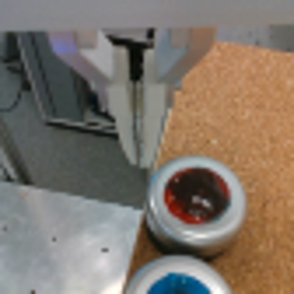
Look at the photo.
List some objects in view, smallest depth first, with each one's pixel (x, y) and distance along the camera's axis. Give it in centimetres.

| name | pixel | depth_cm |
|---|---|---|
| round silver tin | [194, 267] | 21.4 |
| round silver tin | [176, 236] | 23.2 |

